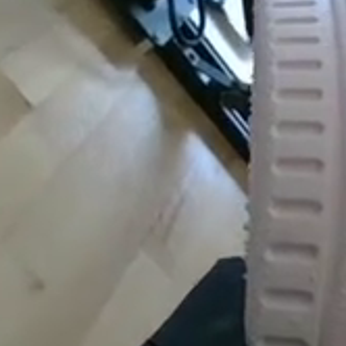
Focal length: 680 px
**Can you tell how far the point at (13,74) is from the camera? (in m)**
Approx. 0.544 meters.

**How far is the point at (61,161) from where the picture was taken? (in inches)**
Approx. 21.4 inches.

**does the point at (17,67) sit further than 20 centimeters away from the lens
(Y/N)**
Y.

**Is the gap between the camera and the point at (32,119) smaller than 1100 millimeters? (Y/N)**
Y.

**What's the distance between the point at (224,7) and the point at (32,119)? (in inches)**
Approx. 14.6 inches.

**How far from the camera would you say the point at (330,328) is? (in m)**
Approx. 0.074 meters.

